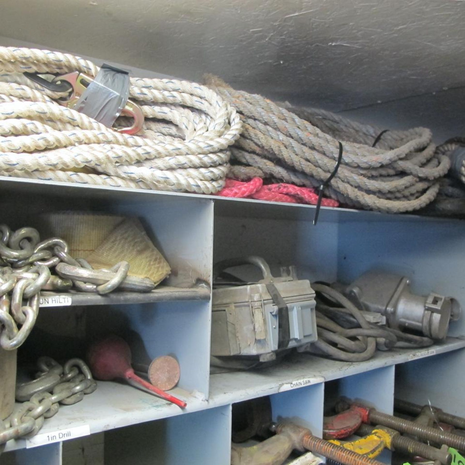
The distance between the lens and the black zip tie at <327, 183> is 1.72 m.
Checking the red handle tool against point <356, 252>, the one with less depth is the red handle tool.
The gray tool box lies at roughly 1.60 m from the camera.
